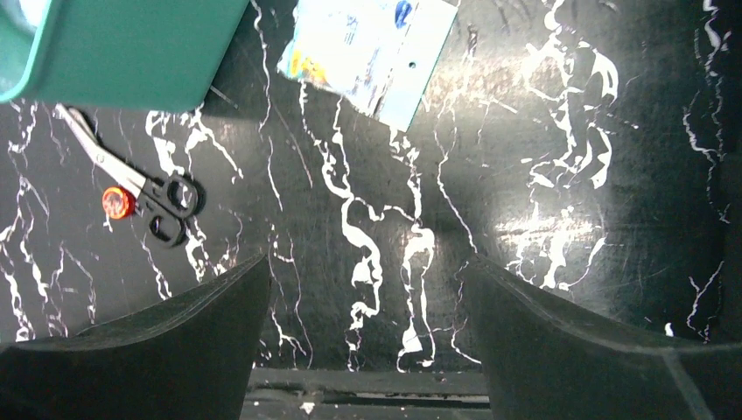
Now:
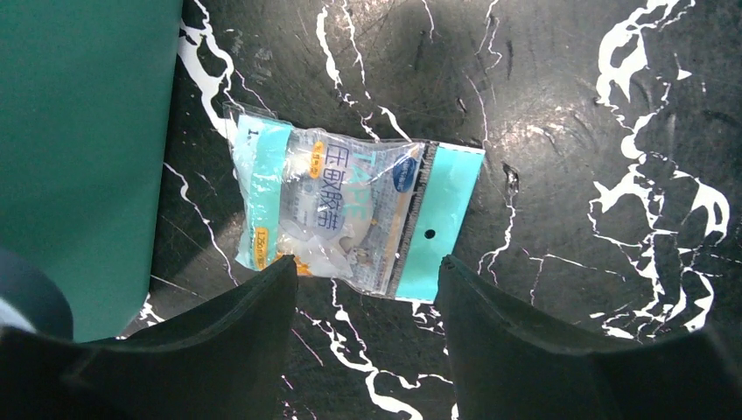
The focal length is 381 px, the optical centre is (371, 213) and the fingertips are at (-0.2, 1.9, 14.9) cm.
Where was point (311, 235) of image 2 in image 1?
[333, 48]
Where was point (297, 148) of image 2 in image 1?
out of view
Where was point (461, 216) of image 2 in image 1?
[435, 57]
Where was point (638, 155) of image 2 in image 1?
[556, 27]
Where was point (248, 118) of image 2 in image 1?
out of view
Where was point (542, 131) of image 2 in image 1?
[495, 1]
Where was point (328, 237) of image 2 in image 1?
[344, 51]
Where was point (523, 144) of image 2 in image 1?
[482, 9]
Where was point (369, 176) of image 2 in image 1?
[380, 10]
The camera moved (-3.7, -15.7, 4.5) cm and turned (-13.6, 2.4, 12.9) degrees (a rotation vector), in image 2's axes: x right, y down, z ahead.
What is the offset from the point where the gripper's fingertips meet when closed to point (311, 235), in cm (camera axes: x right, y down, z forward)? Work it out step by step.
In image 1: (333, 48)
Lens distortion: small
Without the rotation = (333, 48) rotated by (13.6, -2.4, -12.9) degrees = (257, -58)
Shift in y = -58 - 235 = -293 px
Pixels from centre = -58 - 213 = -271 px
Depth = (focal length * move down - pixels from centre * move ahead) / shift = (381 * (-15.7) - (-271) * 4.5) / (-293) = (-5981.7 - (-1219.5)) / (-293) = -4762.2 / (-293) = 16.3 cm
Right of the camera = (x - centre x) * depth / focal length = (311 - 371) * 16.3 / 381 = -2.6 cm
Down from the camera = (y - centre y) * depth / focal length = (235 - 213) * 16.3 / 381 = 0.9 cm
From the fingertips = (right, down, depth) - fingertips = (-2.6, 0.9, 16.3) - (-0.2, 1.9, 14.9) = (-2.4, -1.0, 1.4) cm
Would closing now pinch that exact spot? no
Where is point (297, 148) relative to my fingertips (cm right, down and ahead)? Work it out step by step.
In image 1: out of view, so can't triangulate
Depth by eye: about 14.8 cm
Right of the camera = (x - centre x) * depth / focal length = (297 - 371) * 14.8 / 381 = -2.9 cm
Down from the camera = (y - centre y) * depth / focal length = (148 - 213) * 14.8 / 381 = -2.5 cm
From the fingertips = (right, down, depth) - fingertips = (-2.9, -2.5, 14.8) - (-0.2, 1.9, 14.9) = (-2.7, -4.4, -0.1) cm
Would closing now pinch that exact spot? no
